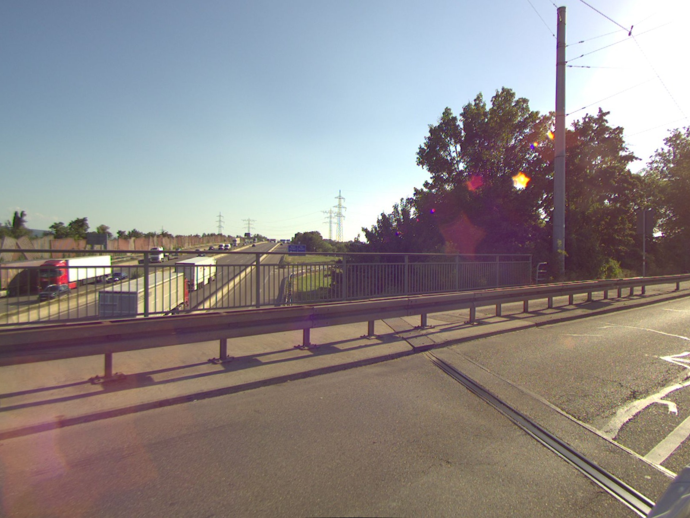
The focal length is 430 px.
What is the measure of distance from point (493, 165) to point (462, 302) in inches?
719

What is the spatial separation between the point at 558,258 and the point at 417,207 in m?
7.19

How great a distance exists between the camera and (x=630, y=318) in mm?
10451

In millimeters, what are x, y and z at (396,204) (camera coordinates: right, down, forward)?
(2831, -2823, 23023)

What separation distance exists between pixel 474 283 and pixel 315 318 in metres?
11.5

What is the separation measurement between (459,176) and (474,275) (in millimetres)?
9145

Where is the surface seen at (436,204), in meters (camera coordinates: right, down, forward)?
(4.73, -2.70, 21.91)

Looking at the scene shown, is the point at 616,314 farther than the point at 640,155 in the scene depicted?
No

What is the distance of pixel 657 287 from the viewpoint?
19.0 meters

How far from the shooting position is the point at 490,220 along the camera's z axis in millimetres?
20588

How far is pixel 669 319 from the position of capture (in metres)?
10.3

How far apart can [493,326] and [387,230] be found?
13.5 meters

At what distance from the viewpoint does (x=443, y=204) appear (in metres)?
21.9

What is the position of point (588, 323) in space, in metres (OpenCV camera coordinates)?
(5.47, 1.39, 9.48)

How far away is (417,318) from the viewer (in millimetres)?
9283

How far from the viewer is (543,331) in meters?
8.56

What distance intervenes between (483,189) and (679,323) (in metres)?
15.1

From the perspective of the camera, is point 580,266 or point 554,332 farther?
point 580,266

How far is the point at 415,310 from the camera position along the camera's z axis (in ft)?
24.7

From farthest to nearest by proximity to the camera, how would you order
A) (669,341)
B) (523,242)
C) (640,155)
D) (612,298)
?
1. (640,155)
2. (523,242)
3. (612,298)
4. (669,341)

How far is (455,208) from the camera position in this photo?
21538 millimetres

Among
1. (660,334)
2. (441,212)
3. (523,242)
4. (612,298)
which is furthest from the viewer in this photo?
(441,212)

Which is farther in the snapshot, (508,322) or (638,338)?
(508,322)
